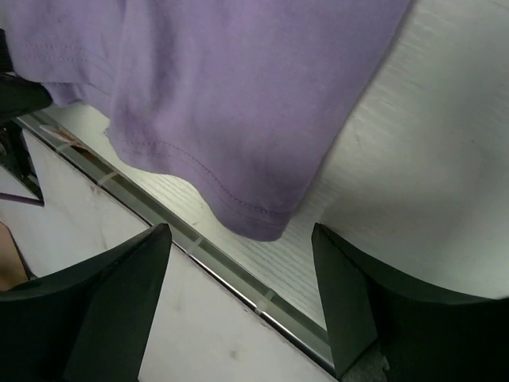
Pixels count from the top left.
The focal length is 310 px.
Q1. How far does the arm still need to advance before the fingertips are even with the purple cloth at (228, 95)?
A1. 0.039 meters.

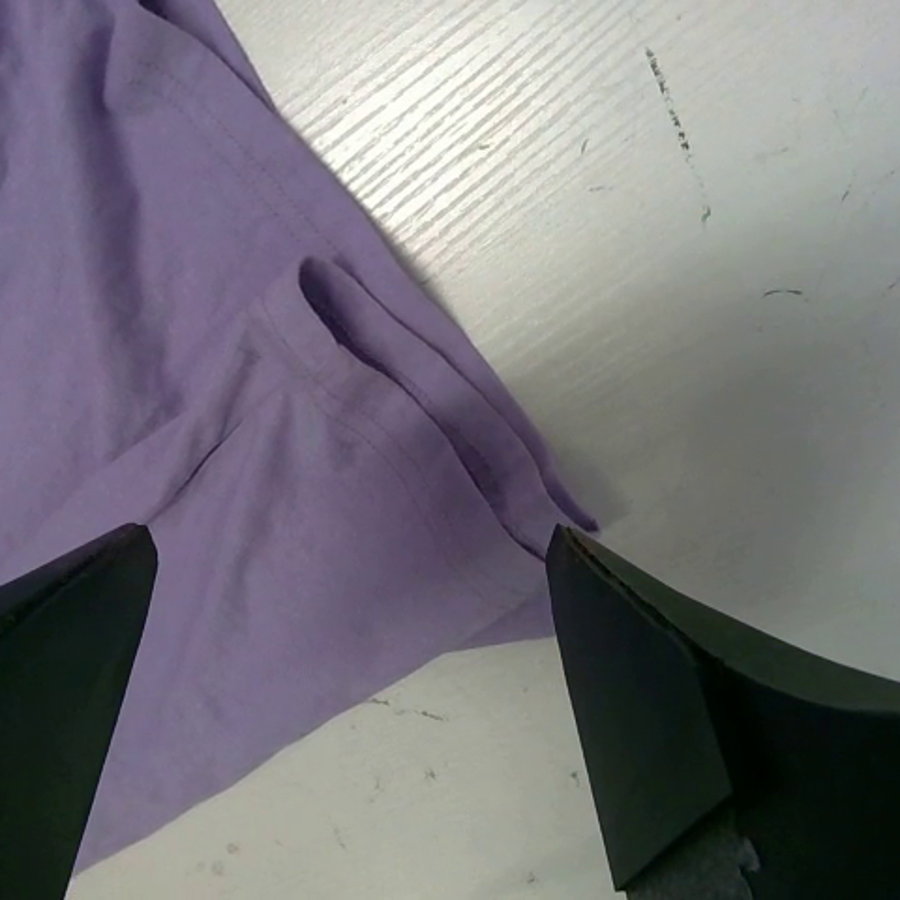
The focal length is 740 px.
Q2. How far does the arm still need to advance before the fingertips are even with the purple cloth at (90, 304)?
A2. 0.105 meters.

